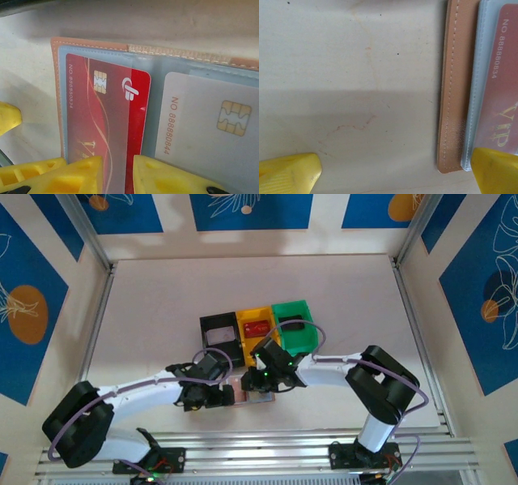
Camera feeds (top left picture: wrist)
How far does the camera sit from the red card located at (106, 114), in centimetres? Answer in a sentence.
From where the picture was taken, the red card located at (106, 114) is about 10.4 centimetres away.
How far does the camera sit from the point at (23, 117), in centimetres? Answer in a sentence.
From where the picture was taken, the point at (23, 117) is about 19.1 centimetres away.
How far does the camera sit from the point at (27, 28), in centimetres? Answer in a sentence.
From where the picture was taken, the point at (27, 28) is about 14.7 centimetres away.
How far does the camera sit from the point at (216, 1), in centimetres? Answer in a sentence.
From where the picture was taken, the point at (216, 1) is about 7.2 centimetres away.
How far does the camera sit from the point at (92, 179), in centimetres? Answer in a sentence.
From where the picture was taken, the point at (92, 179) is about 6.8 centimetres away.
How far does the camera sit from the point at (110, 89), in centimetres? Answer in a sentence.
From where the picture was taken, the point at (110, 89) is about 9.8 centimetres away.
